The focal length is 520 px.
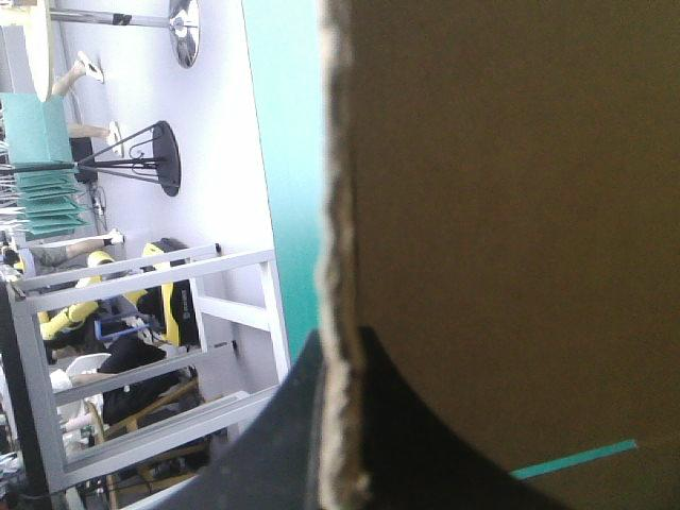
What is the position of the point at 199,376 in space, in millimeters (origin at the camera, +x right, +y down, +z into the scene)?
(-872, 947, 3379)

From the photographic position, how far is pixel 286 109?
500 millimetres

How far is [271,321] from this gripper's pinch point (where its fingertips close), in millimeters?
2116

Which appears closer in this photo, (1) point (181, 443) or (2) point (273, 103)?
(2) point (273, 103)

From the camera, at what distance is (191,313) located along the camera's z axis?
3.107 m

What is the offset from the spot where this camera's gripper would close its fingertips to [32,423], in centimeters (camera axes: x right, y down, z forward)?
(-84.7, 51.2, 136.2)

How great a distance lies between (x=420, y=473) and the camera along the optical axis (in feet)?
0.212

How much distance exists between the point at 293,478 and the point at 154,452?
77.95 inches

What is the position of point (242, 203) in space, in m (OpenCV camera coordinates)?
(-0.437, -0.121, 2.478)

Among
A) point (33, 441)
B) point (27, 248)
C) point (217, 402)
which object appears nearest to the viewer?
point (33, 441)

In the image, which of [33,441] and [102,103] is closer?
[33,441]

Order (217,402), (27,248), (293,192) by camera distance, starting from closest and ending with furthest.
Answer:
(293,192) < (217,402) < (27,248)

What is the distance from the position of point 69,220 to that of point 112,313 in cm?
65.1

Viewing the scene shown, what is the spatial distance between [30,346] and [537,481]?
1649 millimetres

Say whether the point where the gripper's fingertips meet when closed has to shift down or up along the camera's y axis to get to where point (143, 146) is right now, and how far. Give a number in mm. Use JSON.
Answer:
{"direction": "up", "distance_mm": 576}

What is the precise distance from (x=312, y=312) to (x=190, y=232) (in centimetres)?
269.6

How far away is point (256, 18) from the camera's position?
0.516 metres

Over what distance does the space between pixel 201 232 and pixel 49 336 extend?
3.378ft

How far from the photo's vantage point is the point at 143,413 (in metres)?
3.275

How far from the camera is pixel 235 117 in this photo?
2.419m

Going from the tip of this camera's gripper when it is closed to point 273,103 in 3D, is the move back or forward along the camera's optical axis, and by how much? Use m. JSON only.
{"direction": "forward", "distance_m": 0.397}

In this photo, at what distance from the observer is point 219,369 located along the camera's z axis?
122.16 inches

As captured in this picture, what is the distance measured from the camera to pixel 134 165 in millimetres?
3398

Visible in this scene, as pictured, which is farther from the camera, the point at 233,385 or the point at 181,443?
the point at 233,385

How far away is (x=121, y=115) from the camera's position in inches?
149.00

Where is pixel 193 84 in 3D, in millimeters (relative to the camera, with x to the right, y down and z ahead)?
(-733, -750, 2734)

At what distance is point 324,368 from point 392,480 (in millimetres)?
35
